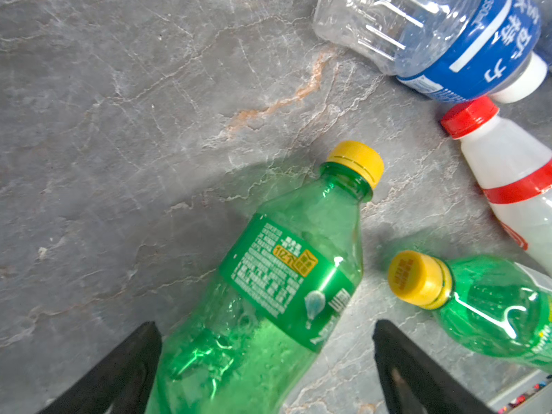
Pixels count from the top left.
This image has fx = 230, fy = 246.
deeper object, pixel (91, 122) vs the green yellow-capped bottle located at (284, 280): pixel (91, 122)
camera distance pixel (451, 135) minus pixel (158, 278): 6.7 centimeters
pixel (337, 167) distance from lens: 12.4 centimeters
pixel (247, 53) vs pixel (303, 366) closest: pixel (303, 366)
pixel (276, 171) camera distance: 15.6 centimeters
pixel (158, 278) distance from the green yellow-capped bottle located at (284, 280): 8.2 centimeters
